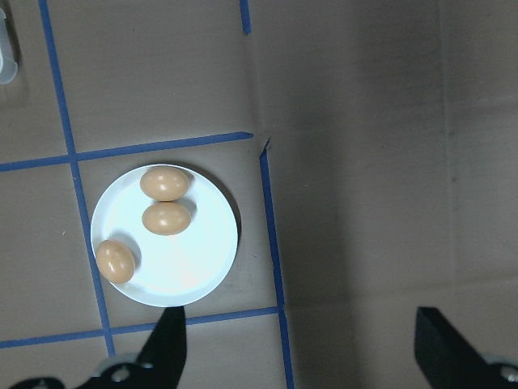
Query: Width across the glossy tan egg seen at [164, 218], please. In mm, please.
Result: 38 mm.
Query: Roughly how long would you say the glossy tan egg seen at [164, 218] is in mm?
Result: 56 mm.
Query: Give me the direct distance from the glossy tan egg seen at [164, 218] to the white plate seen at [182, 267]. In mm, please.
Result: 85 mm.
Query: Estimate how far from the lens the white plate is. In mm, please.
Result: 490 mm.
